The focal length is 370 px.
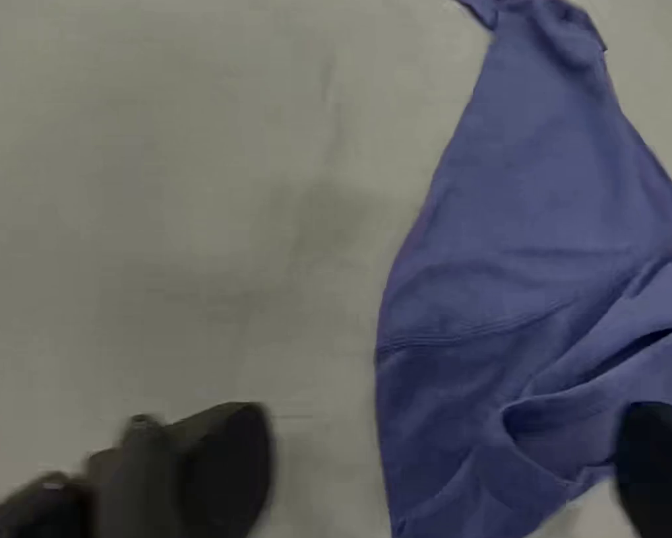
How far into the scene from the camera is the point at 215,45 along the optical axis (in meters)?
0.22

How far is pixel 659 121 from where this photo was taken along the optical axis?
226 millimetres

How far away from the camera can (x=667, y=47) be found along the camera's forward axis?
32.9cm

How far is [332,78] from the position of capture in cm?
20.9

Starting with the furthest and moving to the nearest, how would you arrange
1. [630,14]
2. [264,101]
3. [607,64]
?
[630,14] > [607,64] > [264,101]

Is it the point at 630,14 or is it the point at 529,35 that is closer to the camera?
the point at 529,35

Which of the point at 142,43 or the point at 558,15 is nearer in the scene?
the point at 142,43

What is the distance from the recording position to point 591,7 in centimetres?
33.6

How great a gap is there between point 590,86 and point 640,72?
13.1cm

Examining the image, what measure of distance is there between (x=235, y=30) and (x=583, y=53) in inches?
11.76

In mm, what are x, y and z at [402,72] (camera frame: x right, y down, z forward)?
(38, -126, 216)

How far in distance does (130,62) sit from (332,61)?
0.14m

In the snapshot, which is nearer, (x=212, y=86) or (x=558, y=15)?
(x=212, y=86)

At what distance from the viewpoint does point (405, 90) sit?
21.0 cm

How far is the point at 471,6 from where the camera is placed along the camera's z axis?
10.73 inches

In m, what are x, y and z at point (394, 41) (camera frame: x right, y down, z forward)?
(0.034, -0.159, 0.230)

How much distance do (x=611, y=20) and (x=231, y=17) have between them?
0.47m

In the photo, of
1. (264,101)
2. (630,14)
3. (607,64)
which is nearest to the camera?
(264,101)

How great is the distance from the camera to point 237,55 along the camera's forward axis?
21.4cm

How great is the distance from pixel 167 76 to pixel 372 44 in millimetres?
137

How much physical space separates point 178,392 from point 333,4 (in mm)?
282

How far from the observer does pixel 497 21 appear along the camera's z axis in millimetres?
266

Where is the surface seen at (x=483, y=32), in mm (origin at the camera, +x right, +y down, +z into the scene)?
(113, -198, 253)
